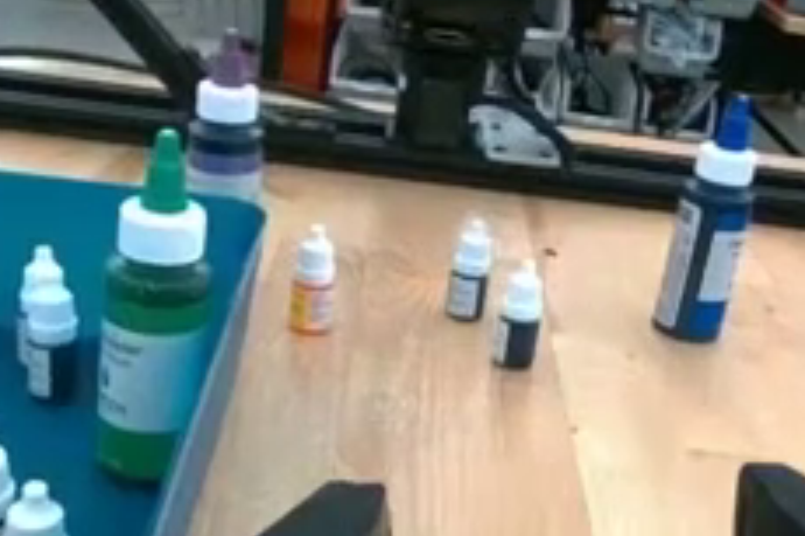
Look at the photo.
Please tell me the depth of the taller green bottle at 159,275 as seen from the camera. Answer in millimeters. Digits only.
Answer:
345
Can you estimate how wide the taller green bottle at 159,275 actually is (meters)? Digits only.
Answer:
0.031
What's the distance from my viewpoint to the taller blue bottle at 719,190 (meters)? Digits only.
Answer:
0.527
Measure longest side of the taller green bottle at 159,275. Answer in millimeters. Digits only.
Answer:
113
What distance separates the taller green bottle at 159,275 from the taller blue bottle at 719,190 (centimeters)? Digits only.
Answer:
28.3
